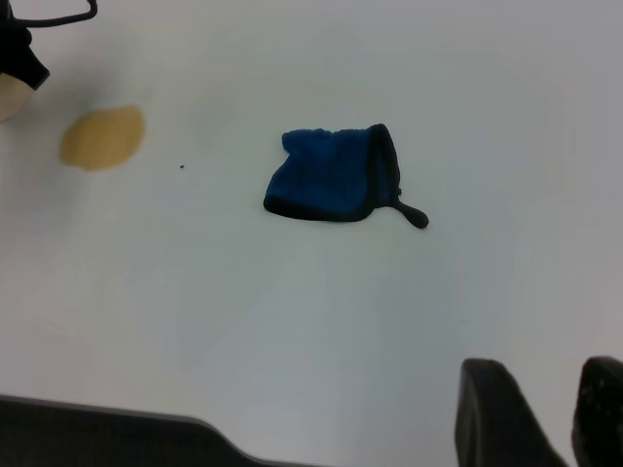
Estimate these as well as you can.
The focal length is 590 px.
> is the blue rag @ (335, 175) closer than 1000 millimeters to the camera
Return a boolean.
True
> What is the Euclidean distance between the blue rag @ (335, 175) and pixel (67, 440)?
326 millimeters
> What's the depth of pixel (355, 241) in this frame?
545 millimeters
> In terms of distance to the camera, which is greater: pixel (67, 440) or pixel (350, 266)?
Pixel (350, 266)
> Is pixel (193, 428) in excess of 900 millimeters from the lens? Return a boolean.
False
